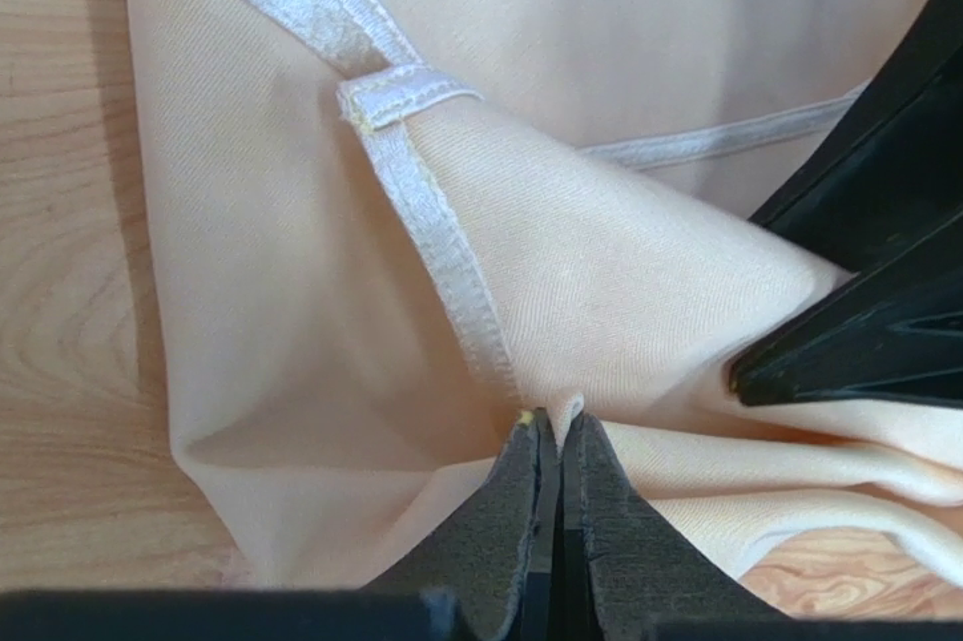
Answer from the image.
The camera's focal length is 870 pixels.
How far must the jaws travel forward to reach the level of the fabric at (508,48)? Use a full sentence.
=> Ignoring sideways offset, the fabric at (508,48) is ahead of the fingertips along the approach axis by 3.7 inches.
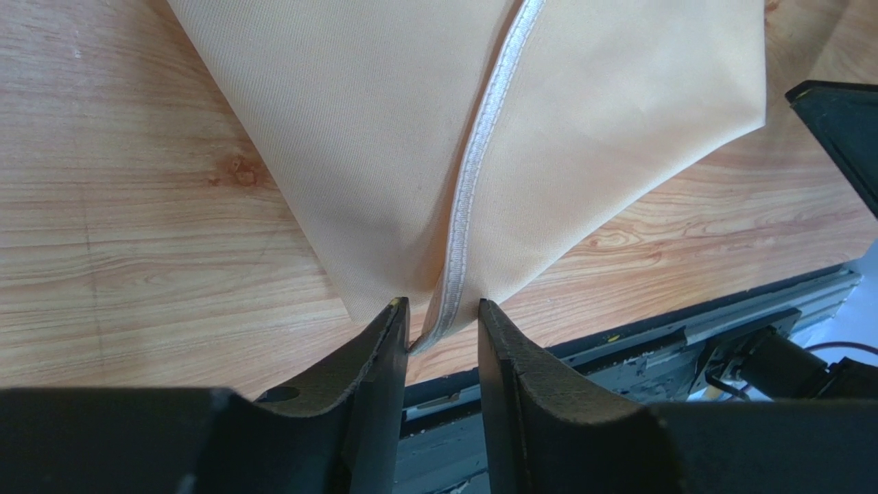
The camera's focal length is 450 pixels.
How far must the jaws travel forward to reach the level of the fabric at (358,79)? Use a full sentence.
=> Ignoring sideways offset, the fabric at (358,79) is ahead of the fingertips along the approach axis by 1.8 inches.
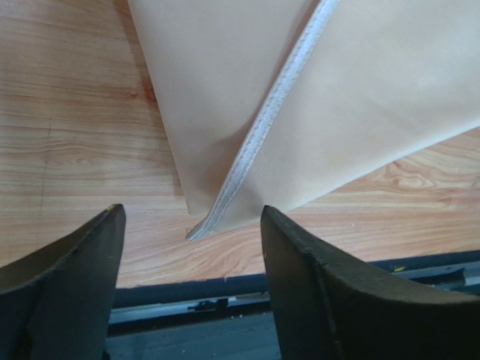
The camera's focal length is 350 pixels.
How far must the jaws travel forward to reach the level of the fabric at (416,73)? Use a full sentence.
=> Ignoring sideways offset, the fabric at (416,73) is ahead of the fingertips along the approach axis by 2.7 inches.
